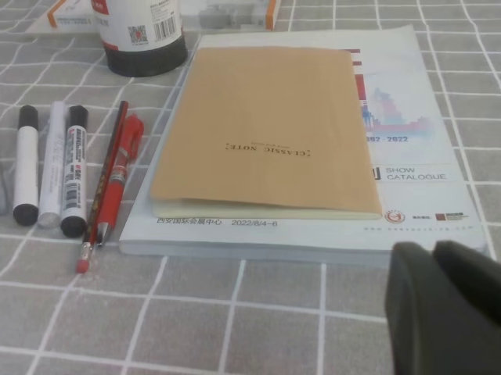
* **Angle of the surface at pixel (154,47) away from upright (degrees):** 3
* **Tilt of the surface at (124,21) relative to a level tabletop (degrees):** 87
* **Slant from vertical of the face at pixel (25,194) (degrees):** 80
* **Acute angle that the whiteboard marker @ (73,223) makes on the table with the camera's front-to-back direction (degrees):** 11
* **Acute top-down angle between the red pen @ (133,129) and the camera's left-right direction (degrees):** 89
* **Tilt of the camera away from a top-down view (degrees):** 49
